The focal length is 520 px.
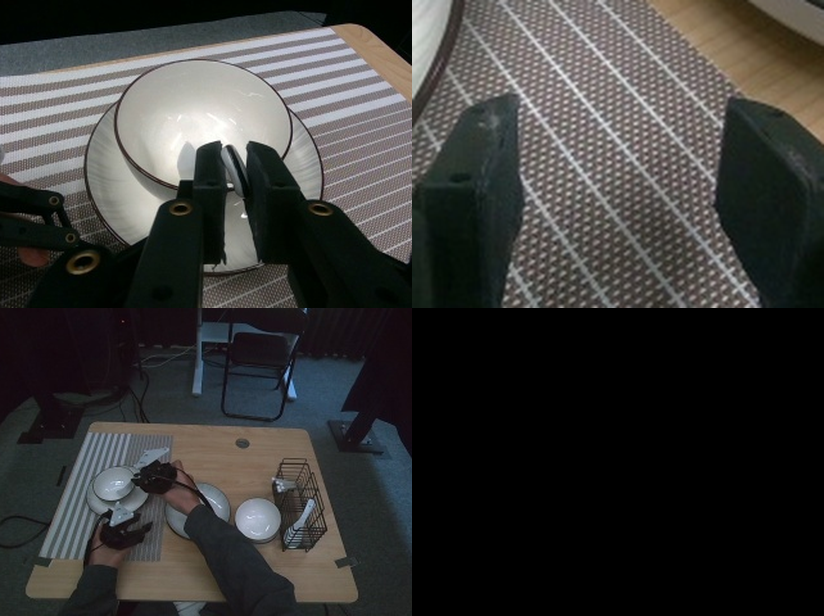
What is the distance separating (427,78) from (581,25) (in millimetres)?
69

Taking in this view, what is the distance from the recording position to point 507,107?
0.090m

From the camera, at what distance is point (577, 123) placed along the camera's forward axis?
13.2 centimetres

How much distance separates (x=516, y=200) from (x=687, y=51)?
7.7 centimetres

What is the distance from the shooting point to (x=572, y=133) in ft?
0.427

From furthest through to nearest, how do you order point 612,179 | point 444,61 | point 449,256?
point 612,179, point 444,61, point 449,256

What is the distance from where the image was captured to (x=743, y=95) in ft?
0.472

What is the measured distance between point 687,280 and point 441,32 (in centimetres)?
7.3

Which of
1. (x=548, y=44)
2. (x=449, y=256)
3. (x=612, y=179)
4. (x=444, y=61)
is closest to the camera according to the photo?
(x=449, y=256)

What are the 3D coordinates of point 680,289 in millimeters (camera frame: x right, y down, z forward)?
(13, 28, 113)

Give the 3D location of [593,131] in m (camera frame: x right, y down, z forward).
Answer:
(-0.006, -0.006, 0.131)

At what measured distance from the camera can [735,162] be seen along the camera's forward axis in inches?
3.68

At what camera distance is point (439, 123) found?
0.127 metres

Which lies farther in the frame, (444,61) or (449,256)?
(444,61)

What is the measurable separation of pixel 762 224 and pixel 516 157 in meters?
0.043

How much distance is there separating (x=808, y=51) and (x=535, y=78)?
8.0cm

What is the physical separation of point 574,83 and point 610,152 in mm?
23

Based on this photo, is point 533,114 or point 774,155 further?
point 533,114

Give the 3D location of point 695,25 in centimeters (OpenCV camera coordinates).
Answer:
(2.3, -3.9, 15.6)

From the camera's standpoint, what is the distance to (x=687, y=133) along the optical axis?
0.441 ft

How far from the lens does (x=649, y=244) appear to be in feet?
0.385

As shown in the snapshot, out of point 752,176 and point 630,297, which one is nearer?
point 752,176

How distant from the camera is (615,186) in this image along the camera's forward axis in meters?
0.124
